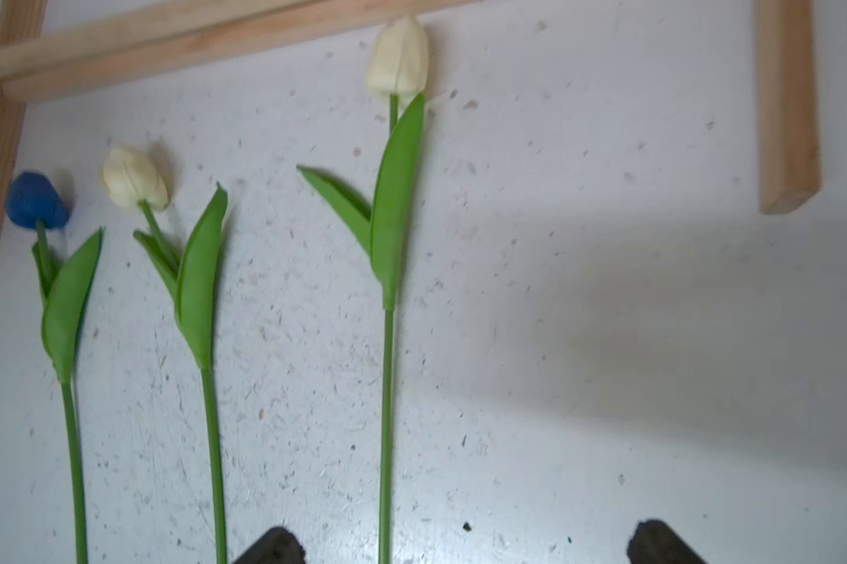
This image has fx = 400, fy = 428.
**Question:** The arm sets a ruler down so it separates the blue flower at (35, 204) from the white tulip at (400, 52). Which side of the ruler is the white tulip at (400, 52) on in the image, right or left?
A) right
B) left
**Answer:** A

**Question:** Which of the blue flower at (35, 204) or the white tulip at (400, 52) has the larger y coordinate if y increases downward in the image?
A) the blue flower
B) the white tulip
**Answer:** A

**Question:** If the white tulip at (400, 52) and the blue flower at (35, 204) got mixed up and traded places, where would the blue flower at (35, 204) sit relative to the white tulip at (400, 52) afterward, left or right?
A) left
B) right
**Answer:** B

